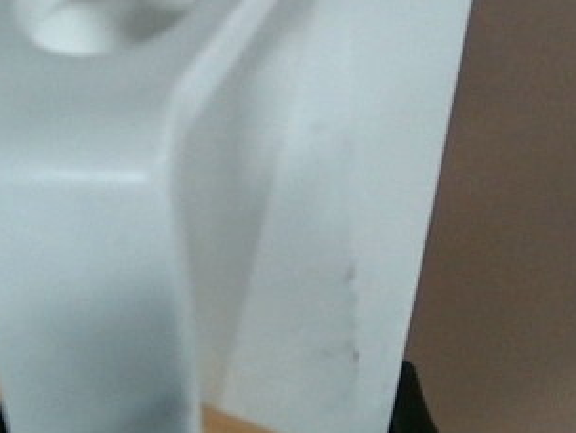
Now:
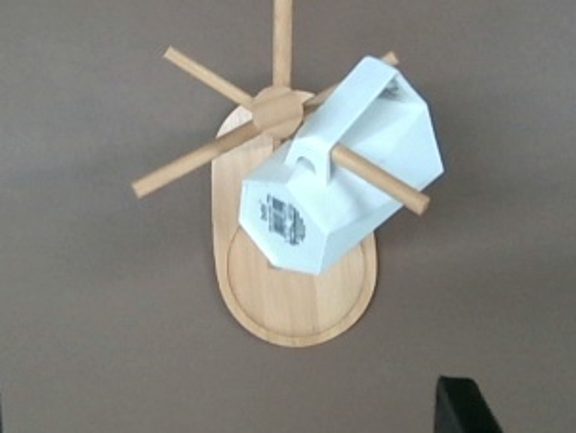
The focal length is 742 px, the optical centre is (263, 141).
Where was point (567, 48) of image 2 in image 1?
out of view
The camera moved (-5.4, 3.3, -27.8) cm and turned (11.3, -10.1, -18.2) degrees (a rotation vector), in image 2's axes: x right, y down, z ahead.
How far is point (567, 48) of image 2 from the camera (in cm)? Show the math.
Match in image 1: out of view, so can't triangulate
Depth by eye ≈ 63.6 cm
